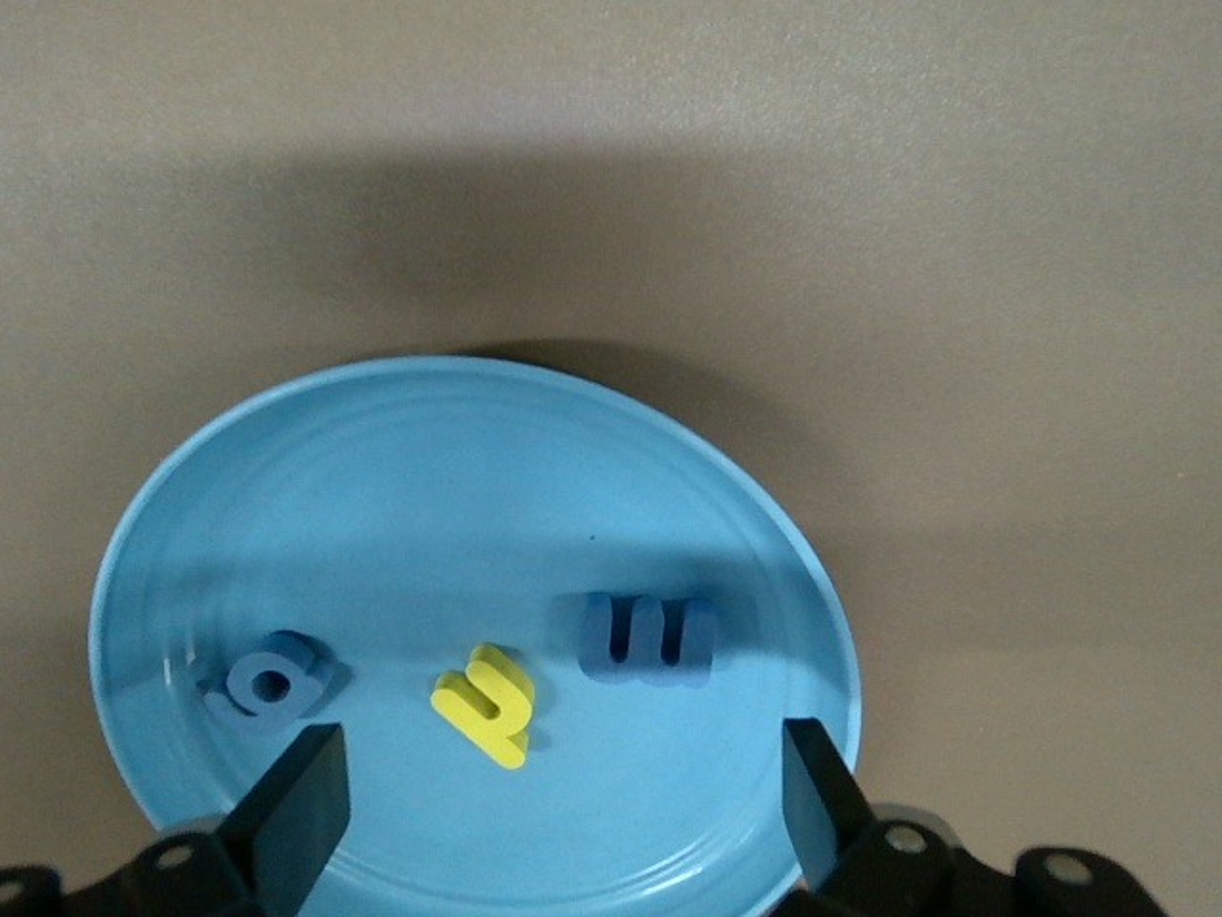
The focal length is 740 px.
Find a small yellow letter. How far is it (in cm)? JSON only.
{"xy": [485, 702], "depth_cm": 20.8}
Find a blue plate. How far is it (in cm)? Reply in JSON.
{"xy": [409, 511], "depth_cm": 19.2}
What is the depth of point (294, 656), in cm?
20.2
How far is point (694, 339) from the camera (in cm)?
17.6
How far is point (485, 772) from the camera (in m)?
0.221
